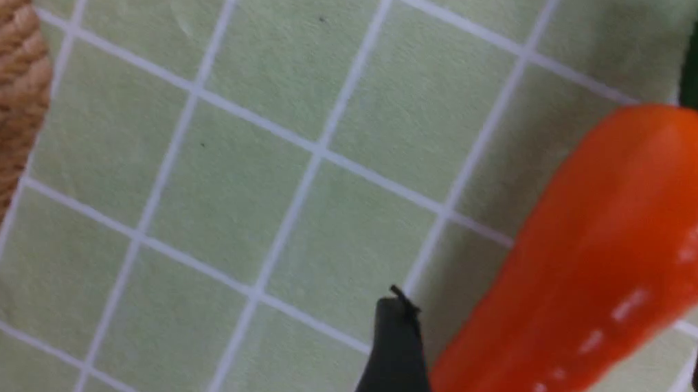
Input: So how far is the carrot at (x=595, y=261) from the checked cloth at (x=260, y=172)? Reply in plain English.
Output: Straight-line distance, the carrot at (x=595, y=261) to the checked cloth at (x=260, y=172): 9.0 cm.
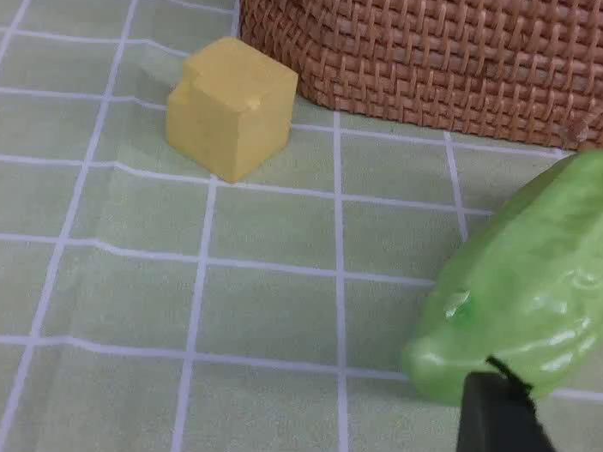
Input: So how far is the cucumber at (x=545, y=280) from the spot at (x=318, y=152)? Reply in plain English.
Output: Straight-line distance, the cucumber at (x=545, y=280) to the spot at (x=318, y=152): 11.9 cm.
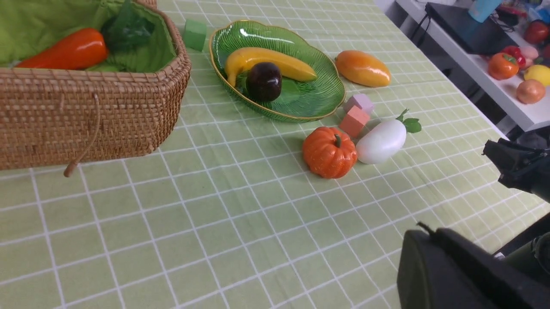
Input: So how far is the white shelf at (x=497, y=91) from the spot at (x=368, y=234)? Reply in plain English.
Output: Straight-line distance, the white shelf at (x=497, y=91) to the spot at (x=368, y=234): 82.9 cm.
